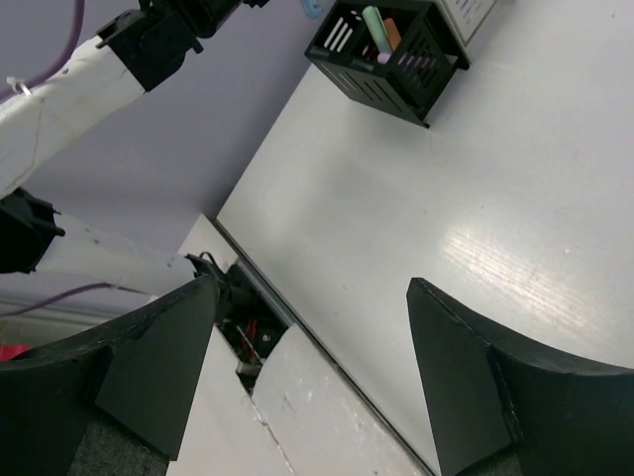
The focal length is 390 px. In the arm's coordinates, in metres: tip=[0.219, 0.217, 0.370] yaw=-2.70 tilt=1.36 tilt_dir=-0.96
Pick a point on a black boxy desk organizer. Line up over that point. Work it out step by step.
Black boxy desk organizer: at (403, 86)
Where the gripper would land: (528, 365)
Error right in the picture ≈ -0.065 m
Error up in the picture ≈ 0.351 m
Picture right, in the arm's axes = (cos(yaw), sin(yaw)) = (cos(-2.70), sin(-2.70)) = (-0.904, -0.427)
Picture up, in the arm's axes = (-sin(yaw), cos(yaw)) = (0.427, -0.904)
Move = error right × picture right + error up × picture up = -0.065 × (-0.904, -0.427) + 0.351 × (0.427, -0.904) = (0.209, -0.290) m
New position = tip + move = (0.219, 0.217) + (0.209, -0.290) = (0.428, -0.073) m
Length of the move = √(0.209² + (-0.290)²) = 0.357 m
Lined up before the move (within 0.02 m)? 0.357 ≥ 0.02, so no
